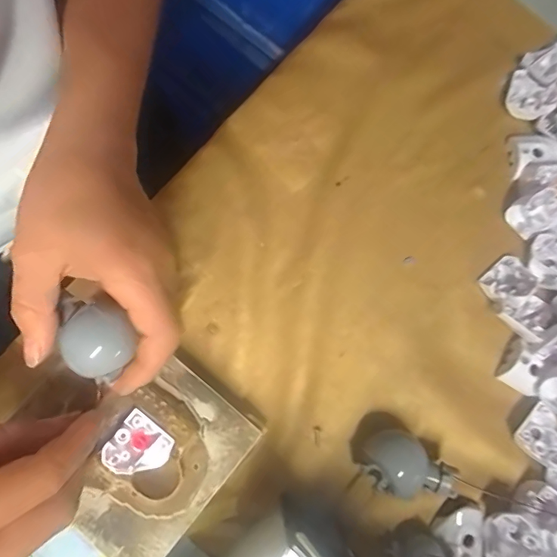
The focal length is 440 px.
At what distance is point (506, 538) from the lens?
26.9cm

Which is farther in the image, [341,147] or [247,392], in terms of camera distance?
[341,147]

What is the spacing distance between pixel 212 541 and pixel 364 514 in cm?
9.4

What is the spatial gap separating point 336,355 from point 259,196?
118 millimetres

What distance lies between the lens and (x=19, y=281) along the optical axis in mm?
203

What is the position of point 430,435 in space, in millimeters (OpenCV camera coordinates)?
(98, 101, 285)

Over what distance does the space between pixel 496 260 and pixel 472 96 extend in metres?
0.124

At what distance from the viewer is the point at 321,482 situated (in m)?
0.274

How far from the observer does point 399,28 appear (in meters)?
0.328

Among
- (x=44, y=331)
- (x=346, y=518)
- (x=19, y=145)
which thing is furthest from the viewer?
(x=19, y=145)

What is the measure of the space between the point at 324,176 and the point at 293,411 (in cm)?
15.8

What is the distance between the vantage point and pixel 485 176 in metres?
0.316

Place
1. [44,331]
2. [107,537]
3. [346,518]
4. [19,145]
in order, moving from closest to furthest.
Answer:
[44,331] < [107,537] < [346,518] < [19,145]

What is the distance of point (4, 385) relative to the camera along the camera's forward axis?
0.263 metres

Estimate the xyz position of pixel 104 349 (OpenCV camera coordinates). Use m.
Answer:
(-0.082, 0.033, 0.207)

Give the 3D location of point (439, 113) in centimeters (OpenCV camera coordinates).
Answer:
(11.7, -12.0, 32.0)

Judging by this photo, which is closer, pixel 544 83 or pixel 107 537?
pixel 107 537

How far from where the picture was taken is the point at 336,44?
0.327m

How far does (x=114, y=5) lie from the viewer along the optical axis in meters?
0.256

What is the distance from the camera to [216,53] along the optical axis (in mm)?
595

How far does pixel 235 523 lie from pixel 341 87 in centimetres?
29.6

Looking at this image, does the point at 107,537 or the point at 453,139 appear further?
the point at 453,139

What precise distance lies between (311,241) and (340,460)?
5.56 inches
